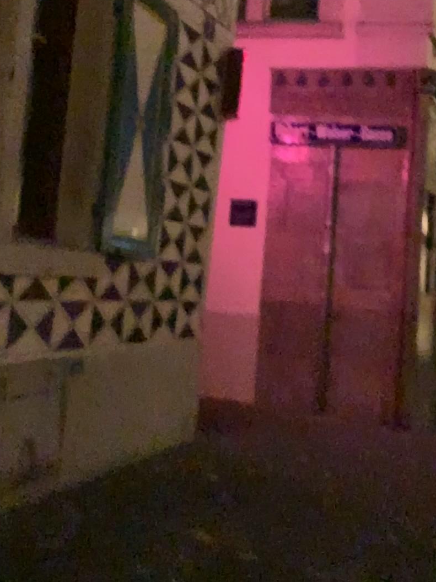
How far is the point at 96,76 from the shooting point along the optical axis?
15.8ft

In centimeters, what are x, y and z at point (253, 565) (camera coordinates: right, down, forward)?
(15, 116, 393)

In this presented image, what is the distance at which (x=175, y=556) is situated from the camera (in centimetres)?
394

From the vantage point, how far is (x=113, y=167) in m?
4.88

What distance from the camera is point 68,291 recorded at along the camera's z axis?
4733 millimetres

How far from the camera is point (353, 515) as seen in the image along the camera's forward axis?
499 cm

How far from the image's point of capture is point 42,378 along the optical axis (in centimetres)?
461

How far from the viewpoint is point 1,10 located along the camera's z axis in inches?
163

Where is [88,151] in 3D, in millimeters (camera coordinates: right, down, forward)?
(-715, -770, 4836)

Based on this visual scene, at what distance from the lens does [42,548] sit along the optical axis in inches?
152

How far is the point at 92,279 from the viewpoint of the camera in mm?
4982
